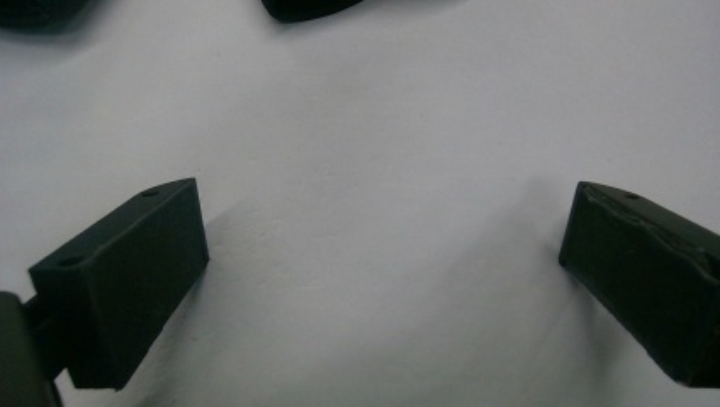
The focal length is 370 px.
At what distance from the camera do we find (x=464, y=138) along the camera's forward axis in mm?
114

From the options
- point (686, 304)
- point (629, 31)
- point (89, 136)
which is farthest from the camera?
point (629, 31)

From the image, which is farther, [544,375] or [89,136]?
[89,136]

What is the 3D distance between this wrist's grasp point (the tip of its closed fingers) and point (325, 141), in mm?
29

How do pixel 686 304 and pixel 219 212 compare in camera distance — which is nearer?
pixel 686 304

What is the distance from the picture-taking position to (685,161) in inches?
4.41

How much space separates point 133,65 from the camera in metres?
0.123

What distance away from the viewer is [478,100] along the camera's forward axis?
12.0 cm

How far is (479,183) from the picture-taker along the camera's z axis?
0.353ft

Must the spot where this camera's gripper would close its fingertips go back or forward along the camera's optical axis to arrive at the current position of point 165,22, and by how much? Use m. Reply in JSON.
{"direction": "forward", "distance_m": 0.019}

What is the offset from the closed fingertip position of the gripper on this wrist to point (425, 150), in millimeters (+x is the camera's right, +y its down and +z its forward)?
(10, -18, 0)

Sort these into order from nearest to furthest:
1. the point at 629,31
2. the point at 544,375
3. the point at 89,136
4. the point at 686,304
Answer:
the point at 686,304
the point at 544,375
the point at 89,136
the point at 629,31

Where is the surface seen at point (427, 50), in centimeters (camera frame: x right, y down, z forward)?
(2.3, -5.4, 12.8)

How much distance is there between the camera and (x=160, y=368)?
0.284 ft

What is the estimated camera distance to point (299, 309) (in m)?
0.093

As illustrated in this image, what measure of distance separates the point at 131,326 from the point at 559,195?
0.358ft

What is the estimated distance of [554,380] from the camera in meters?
0.087

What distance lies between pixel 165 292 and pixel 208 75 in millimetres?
79

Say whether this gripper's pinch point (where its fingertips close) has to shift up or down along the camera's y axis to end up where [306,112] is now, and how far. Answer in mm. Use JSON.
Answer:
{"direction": "up", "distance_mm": 31}

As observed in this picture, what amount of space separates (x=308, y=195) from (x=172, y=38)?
7.9 centimetres

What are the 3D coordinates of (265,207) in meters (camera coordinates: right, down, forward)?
(-0.026, 0.001, 0.103)

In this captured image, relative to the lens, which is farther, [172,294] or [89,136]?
[89,136]

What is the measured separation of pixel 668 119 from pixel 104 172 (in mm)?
175

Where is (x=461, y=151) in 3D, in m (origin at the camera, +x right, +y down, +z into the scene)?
(0.031, -0.016, 0.112)

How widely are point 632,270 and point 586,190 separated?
1.8 cm

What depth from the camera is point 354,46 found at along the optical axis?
0.420 feet

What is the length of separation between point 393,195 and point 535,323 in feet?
0.162
